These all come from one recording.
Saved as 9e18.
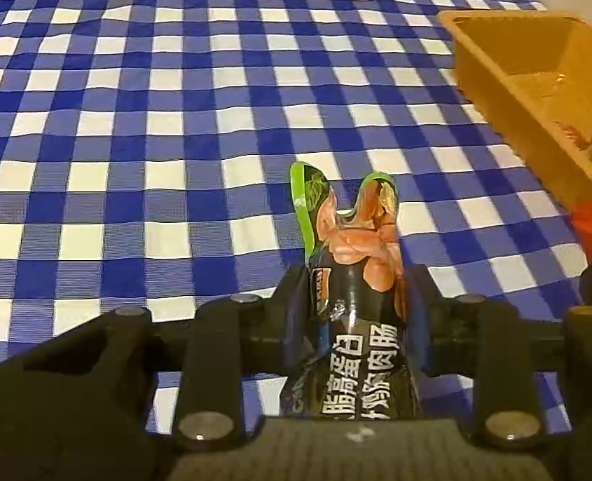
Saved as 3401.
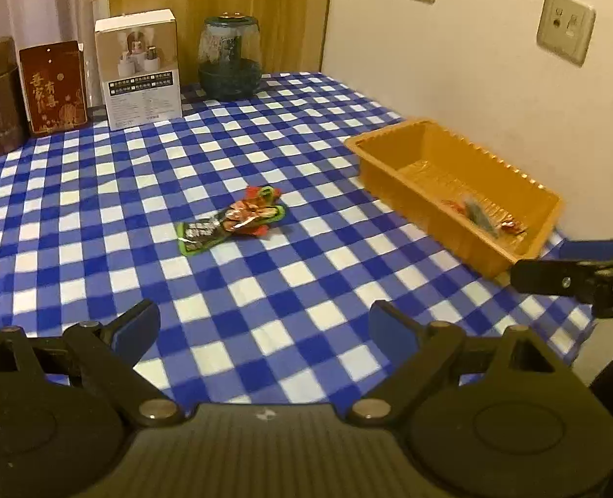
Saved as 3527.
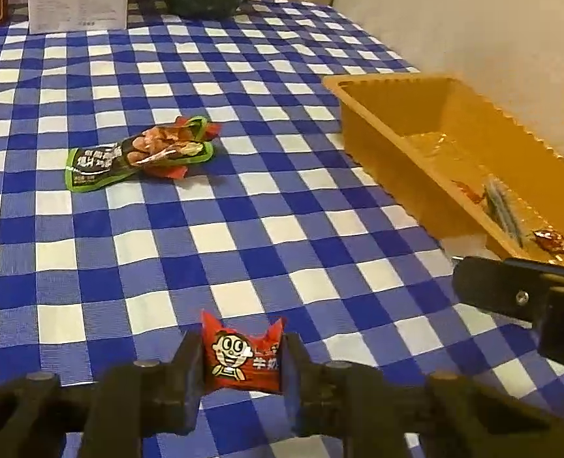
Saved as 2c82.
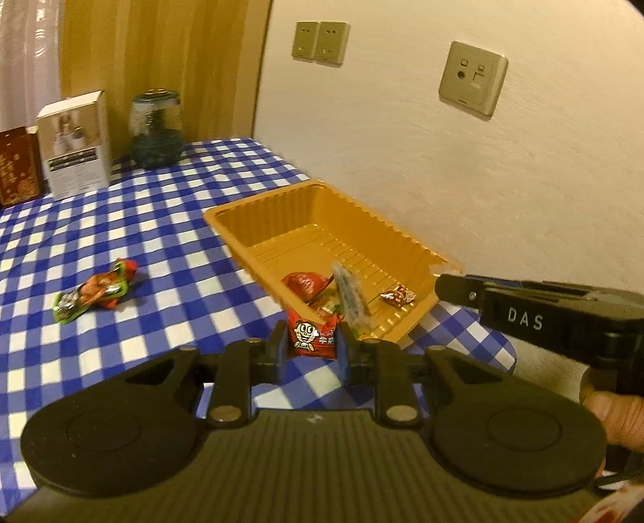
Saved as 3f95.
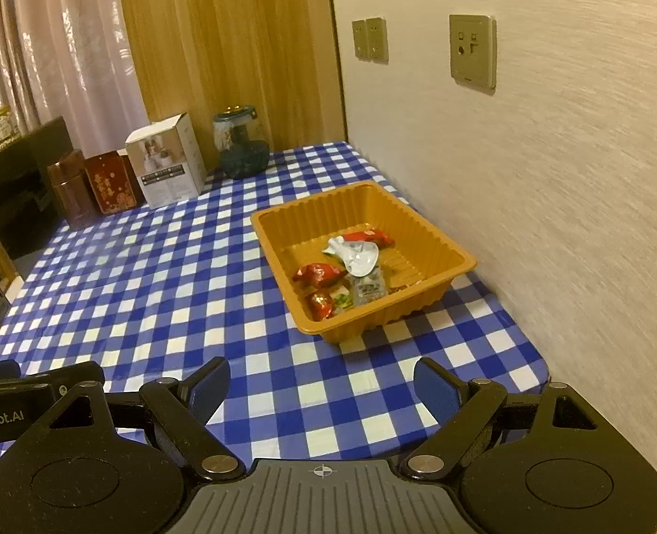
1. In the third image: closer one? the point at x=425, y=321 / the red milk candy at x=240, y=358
the red milk candy at x=240, y=358
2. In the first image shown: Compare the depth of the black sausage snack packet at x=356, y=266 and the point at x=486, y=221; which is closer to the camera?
the black sausage snack packet at x=356, y=266
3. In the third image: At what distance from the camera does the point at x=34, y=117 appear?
40.2 cm
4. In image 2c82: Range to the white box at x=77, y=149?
40.6 cm
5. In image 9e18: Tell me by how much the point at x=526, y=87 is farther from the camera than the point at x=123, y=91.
8.0 cm
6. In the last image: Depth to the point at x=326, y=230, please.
57.0 cm
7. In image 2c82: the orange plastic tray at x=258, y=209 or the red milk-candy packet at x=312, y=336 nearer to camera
the red milk-candy packet
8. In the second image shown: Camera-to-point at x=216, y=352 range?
28.9 cm
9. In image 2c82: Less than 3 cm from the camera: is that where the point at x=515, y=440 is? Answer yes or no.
no
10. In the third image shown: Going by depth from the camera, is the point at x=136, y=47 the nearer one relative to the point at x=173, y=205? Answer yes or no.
no
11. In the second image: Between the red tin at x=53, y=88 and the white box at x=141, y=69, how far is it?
15.9 cm
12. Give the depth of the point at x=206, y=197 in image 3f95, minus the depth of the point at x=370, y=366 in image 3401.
45.9 cm
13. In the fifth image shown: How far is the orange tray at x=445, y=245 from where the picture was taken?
41.5 cm
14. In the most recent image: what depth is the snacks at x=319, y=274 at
44.4 cm
